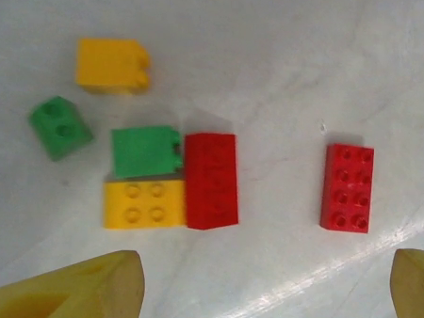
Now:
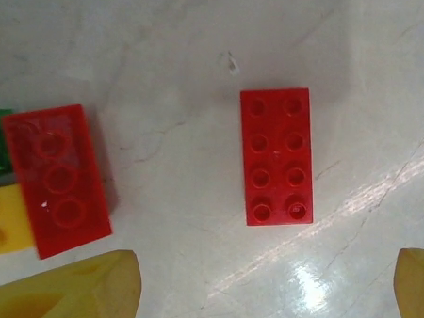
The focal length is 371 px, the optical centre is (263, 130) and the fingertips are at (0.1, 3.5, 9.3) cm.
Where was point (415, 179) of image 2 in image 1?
out of view
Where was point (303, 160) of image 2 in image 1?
[368, 191]
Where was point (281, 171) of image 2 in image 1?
[354, 196]
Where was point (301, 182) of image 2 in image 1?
[366, 205]
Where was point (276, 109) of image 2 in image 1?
[356, 157]
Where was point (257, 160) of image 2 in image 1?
[341, 187]
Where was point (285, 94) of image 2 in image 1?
[362, 150]
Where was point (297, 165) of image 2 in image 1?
[364, 194]
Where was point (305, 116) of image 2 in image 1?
[371, 164]
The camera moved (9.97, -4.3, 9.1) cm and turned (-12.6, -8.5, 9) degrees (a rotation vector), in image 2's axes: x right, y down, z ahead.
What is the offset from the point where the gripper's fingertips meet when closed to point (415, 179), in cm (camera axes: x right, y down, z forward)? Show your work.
Same point in image 1: out of view, so can't triangulate
Estimated depth: about 19.1 cm
Right of the camera = (x - centre x) * depth / focal length = (415 - 263) * 19.1 / 371 = 7.8 cm
Down from the camera = (y - centre y) * depth / focal length = (179 - 130) * 19.1 / 371 = 2.5 cm
Offset = (right, down, depth) - fingertips = (7.8, 2.5, 19.1) - (0.1, 3.5, 9.3) = (7.7, -1.0, 9.8) cm
Would closing now pinch that exact spot? no
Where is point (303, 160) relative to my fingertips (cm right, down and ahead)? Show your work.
Same point in image 1: (368, 191)
Lens distortion: small
Corrected for the turn = (368, 191) rotated by (12.6, 8.5, -9) degrees = (432, 88)
Disparity in x = 432 - 303 = 129 px
Pixels from centre = 432 - 263 = 169 px
Depth = (focal length * move right - pixels from centre * move ahead) / disparity = (371 * 9.97 - 169 * 9.1) / 129 = (3698.87 - 1537.9) / 129 = 2160.97 / 129 = 16.8 cm
Right of the camera = (x - centre x) * depth / focal length = (303 - 263) * 16.8 / 371 = 1.8 cm
Down from the camera = (y - centre y) * depth / focal length = (160 - 130) * 16.8 / 371 = 1.4 cm
Offset = (right, down, depth) - fingertips = (1.8, 1.4, 16.8) - (0.1, 3.5, 9.3) = (1.7, -2.1, 7.5) cm
Would closing now pinch that exact spot? no
